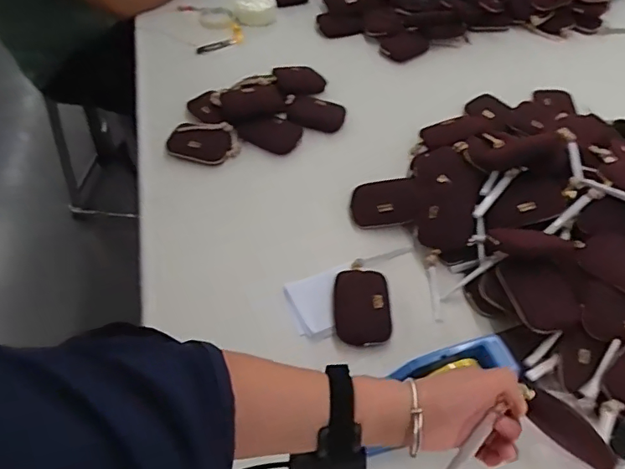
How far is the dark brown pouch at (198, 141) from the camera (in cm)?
98.0
